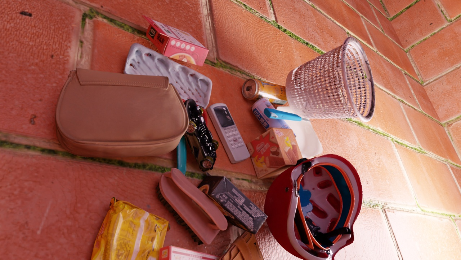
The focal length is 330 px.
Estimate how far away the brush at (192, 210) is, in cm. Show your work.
Edges: (161, 174), (217, 234)
Actual size across the view ≈ 14.5 cm
Size in the image = √((217 − 161)² + (234 − 174)²) = 82 px
Depth = focal length × actual size ÷ size in the image = 330 × 14.5 ÷ 82 = 58.4 cm
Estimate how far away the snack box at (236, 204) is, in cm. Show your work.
Edges: (204, 176), (259, 229)
Actual size across the view ≈ 14.6 cm
Size in the image = √((259 − 204)² + (229 − 176)²) = 76 px
Depth = focal length × actual size ÷ size in the image = 330 × 14.6 ÷ 76 = 63.4 cm
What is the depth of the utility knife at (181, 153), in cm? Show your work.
Edges: (183, 136), (184, 174)
Actual size across the view ≈ 7.5 cm
Size in the image = √((184 − 183)² + (174 − 136)²) = 38 px
Depth = focal length × actual size ÷ size in the image = 330 × 7.5 ÷ 38 = 65.1 cm
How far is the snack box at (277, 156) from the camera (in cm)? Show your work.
Edges: (251, 160), (297, 143)
Actual size across the view ≈ 11.8 cm
Size in the image = √((297 − 251)² + (160 − 143)²) = 49 px
Depth = focal length × actual size ÷ size in the image = 330 × 11.8 ÷ 49 = 79.5 cm
